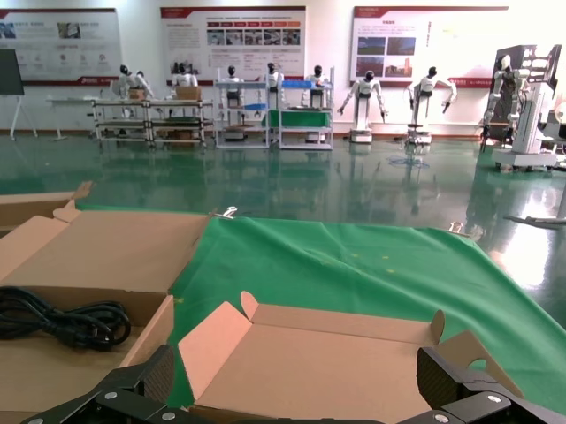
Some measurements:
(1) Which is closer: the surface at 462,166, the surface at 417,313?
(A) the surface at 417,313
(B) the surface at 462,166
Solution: A
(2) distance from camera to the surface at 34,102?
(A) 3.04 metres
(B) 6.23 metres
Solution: B
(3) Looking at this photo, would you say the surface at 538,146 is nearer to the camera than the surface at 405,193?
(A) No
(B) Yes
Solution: A
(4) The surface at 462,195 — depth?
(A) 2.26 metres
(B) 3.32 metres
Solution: B
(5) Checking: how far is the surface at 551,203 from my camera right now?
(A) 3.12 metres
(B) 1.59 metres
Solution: A
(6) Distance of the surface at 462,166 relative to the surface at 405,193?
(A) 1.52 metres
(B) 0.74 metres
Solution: A
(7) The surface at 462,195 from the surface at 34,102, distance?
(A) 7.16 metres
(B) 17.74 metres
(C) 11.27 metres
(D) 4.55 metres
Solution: A
